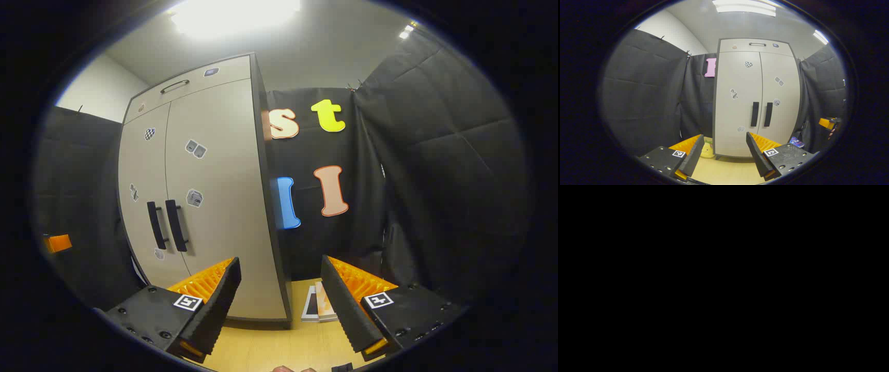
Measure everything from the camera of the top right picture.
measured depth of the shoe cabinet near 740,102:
0.421m
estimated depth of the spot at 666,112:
0.762m
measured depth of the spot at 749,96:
0.408m
